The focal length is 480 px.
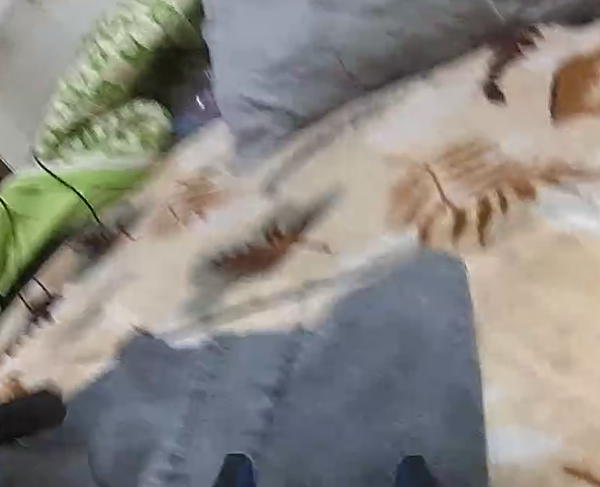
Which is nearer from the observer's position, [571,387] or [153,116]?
[571,387]

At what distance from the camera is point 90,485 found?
0.248 m

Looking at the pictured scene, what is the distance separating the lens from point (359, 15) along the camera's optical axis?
0.459 meters

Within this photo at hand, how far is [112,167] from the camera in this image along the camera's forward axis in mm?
680

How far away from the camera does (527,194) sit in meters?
0.231

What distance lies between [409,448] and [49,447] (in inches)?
11.03

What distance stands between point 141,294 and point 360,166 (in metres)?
0.243

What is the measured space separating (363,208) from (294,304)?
95 millimetres

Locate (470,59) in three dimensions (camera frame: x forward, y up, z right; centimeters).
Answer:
(45.1, 20.0, 17.2)

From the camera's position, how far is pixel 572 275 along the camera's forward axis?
0.189 m

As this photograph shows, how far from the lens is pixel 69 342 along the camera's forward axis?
1.615 ft

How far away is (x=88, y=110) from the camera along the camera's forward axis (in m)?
0.701

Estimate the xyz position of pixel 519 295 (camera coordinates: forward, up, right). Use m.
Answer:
(0.199, -0.020, 0.099)

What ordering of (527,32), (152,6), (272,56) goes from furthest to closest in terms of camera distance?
(152,6), (272,56), (527,32)

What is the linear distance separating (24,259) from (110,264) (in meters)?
0.214

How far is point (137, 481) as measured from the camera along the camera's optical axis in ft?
0.742

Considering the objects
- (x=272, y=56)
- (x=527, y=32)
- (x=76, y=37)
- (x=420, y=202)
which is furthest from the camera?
(x=76, y=37)

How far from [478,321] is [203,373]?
6.09 inches

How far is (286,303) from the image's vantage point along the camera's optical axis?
30.6 centimetres

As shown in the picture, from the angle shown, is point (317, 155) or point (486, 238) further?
point (317, 155)

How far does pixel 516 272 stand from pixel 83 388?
324 mm

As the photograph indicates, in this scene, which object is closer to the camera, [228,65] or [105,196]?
[228,65]

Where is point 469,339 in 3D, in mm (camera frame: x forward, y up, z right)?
(178, -37, 68)
